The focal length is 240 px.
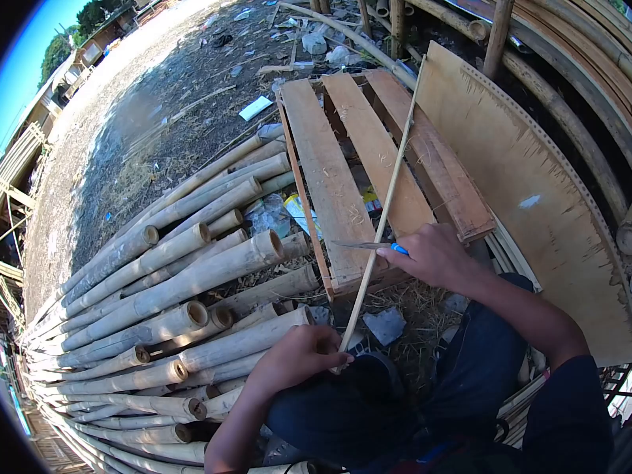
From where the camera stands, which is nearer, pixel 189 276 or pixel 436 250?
pixel 436 250

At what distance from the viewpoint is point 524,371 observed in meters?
0.496

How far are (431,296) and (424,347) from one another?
0.180m

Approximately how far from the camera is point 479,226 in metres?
0.392

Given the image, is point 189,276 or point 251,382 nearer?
point 251,382

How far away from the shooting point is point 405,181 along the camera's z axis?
1.444 feet

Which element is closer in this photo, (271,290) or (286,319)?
(286,319)

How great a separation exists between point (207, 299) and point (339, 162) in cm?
78.5

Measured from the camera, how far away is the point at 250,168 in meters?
0.896

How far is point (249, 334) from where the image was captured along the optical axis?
0.581 metres

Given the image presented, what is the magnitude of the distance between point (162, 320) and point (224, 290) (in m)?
0.343

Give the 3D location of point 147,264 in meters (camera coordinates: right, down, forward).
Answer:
(-0.706, 0.115, 0.824)

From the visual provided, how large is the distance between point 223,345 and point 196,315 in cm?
11.9

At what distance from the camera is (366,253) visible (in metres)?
0.386

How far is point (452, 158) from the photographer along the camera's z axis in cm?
45.9

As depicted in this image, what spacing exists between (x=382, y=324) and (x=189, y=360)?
1.936ft

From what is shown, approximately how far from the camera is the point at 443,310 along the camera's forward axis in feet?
2.139

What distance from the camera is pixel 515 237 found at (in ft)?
1.968

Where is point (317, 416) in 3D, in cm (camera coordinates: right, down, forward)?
(-0.4, 24.9, 26.9)

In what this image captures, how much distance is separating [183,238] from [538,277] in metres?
1.213

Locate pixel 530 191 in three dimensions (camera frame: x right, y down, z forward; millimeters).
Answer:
(621, -132, 492)

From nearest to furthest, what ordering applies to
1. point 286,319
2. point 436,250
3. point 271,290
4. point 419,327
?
1. point 436,250
2. point 286,319
3. point 419,327
4. point 271,290

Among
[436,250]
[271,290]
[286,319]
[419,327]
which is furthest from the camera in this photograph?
[271,290]
